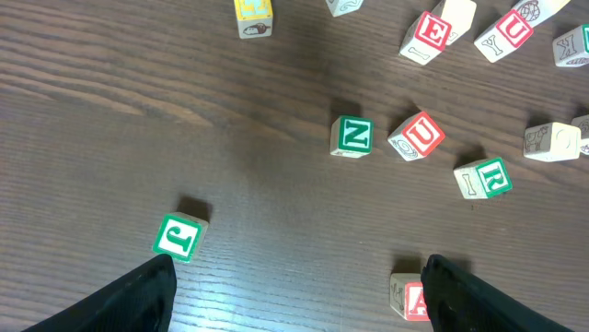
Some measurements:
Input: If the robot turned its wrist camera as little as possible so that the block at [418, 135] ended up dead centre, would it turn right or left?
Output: right
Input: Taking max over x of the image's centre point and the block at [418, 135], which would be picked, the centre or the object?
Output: the object
